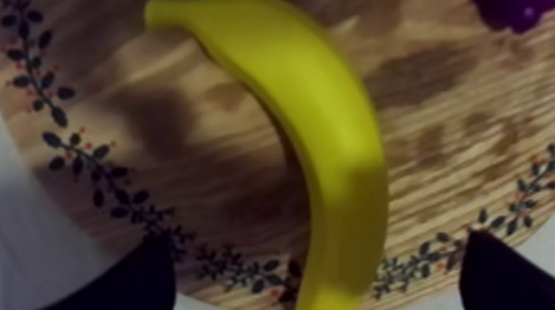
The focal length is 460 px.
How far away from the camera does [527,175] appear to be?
0.694 ft

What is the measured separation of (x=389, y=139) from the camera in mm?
208

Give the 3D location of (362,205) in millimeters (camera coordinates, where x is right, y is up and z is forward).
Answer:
(33, -19, 174)

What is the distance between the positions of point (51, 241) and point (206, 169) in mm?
89

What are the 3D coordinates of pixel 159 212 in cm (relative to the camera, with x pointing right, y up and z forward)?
(-5.3, -2.5, 19.8)

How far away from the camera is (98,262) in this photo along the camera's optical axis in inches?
8.25

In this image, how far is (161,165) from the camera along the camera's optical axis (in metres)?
0.195

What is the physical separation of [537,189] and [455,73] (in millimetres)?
79

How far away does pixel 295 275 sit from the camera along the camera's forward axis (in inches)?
8.44

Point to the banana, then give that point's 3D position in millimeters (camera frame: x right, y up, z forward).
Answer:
[323,141], at (17, 5, 168)

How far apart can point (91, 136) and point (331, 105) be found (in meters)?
0.102

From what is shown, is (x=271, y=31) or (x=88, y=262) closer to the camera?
(x=271, y=31)

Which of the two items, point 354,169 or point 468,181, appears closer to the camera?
point 354,169

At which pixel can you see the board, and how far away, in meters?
[92, 94], 0.181 meters

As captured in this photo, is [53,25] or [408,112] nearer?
[53,25]

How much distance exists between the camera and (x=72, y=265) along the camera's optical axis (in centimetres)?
20.8

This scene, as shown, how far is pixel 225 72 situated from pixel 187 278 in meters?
0.096

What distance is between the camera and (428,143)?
0.209 meters

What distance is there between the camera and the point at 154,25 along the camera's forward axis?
0.557ft
